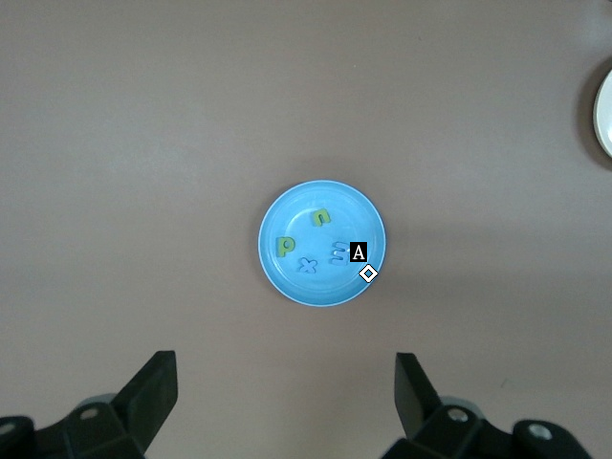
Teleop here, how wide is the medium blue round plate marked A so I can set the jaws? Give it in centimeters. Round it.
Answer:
20 cm
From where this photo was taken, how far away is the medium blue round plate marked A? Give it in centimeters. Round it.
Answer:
59 cm
